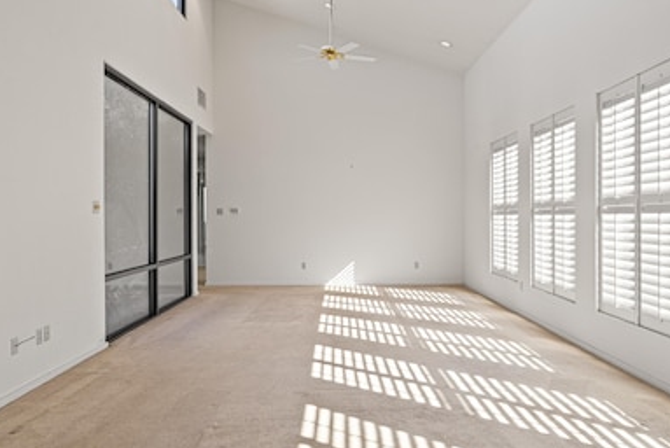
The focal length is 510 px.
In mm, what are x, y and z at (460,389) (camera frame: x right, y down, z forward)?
(879, 1150, 3561)

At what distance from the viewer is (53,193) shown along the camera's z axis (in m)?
3.91

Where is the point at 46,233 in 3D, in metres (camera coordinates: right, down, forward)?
(-2.13, 0.07, 3.83)

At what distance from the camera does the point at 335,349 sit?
4698 mm

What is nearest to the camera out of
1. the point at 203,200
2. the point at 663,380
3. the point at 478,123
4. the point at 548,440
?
the point at 548,440

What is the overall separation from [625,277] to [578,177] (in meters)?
1.12

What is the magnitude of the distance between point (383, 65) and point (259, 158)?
2.77 metres

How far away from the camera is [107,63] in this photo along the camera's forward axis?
15.7 feet

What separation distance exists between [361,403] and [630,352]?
215 centimetres

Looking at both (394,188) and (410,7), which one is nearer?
(410,7)

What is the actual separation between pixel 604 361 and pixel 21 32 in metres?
5.04

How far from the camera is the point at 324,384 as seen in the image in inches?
145

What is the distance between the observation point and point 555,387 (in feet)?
11.7

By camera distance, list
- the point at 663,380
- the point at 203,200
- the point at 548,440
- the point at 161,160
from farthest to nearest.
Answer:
the point at 203,200 > the point at 161,160 > the point at 663,380 > the point at 548,440

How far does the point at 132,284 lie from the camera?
18.6 ft

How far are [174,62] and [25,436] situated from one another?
5.14 meters

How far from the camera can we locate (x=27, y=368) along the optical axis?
3624mm

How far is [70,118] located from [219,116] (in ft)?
16.5

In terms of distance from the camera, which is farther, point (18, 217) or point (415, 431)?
point (18, 217)

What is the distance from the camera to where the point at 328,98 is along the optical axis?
29.9 feet

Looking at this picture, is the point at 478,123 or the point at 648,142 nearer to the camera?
the point at 648,142

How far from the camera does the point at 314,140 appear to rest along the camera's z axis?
9.09 m

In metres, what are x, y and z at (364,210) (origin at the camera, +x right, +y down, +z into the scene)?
(0.53, -0.23, 9.10)
